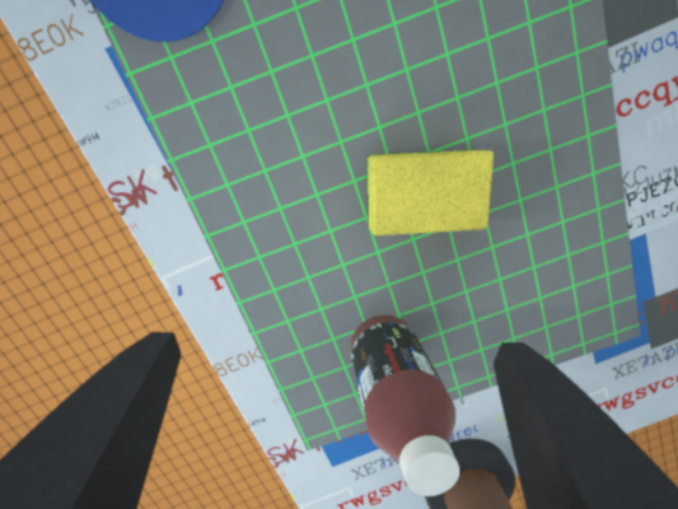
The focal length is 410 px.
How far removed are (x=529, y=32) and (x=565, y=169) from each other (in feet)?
0.341

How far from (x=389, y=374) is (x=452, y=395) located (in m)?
0.144

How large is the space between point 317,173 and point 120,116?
14.3cm

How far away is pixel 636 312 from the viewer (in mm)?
373

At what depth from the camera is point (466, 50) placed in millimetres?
301

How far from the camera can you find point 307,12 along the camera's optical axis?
0.938 feet

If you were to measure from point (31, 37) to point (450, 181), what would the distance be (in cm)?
29.6

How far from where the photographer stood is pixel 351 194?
32.2 centimetres

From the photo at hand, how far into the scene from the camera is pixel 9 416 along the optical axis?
1029 millimetres

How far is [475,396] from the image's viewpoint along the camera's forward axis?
385 mm

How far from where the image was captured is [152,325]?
3.259ft

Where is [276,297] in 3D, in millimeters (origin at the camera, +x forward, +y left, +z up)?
(340, 51, -35)

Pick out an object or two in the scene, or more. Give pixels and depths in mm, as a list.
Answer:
- sponge (429, 191): 298 mm
- bottle (405, 402): 247 mm

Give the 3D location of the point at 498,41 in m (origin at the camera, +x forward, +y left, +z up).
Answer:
(0.301, -0.112, 0.150)

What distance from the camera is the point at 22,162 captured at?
870 mm
